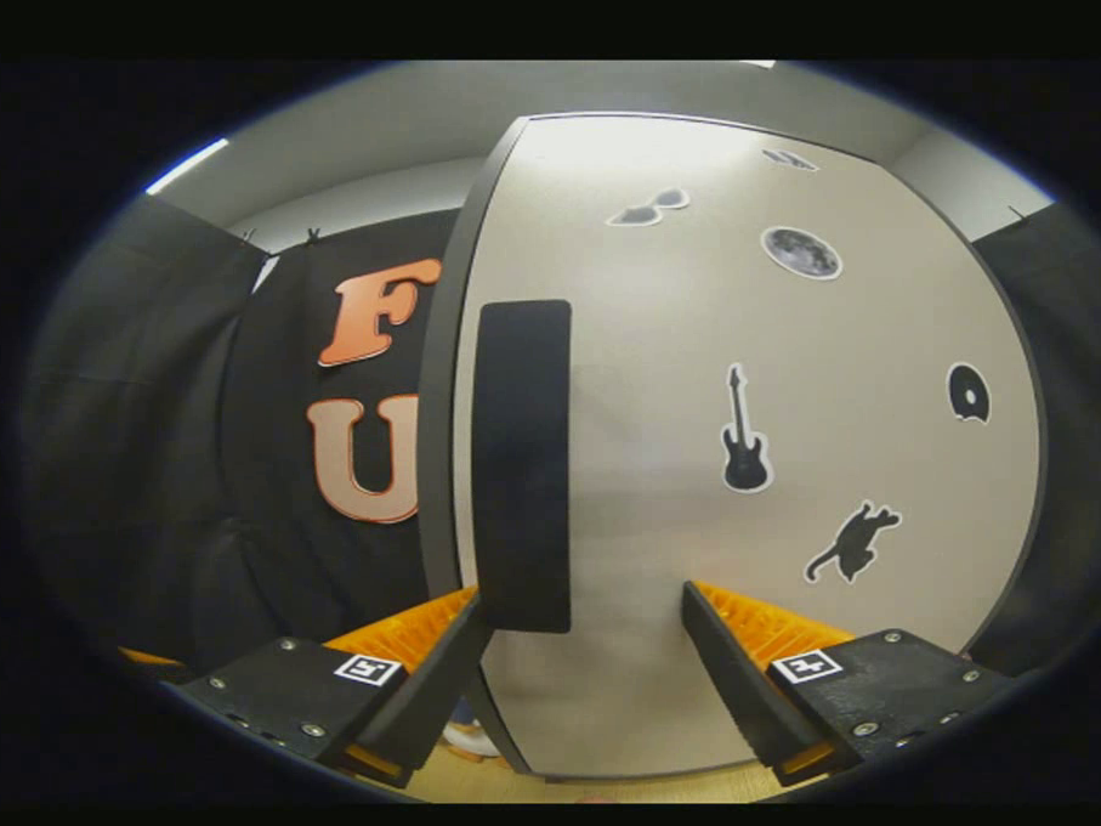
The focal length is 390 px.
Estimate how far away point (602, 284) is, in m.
0.168
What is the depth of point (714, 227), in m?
0.172
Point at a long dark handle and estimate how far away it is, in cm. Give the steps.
Pixel: (522, 463)
Edges: (472, 466), (568, 466)
Span in the image = 568 − 472 = 96 px
Physical span ≈ 3.1 cm
Distance from the camera = focal length × physical span / span in the image = 390 × 3.1 / 96 = 12.6 cm
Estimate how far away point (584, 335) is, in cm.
16.5
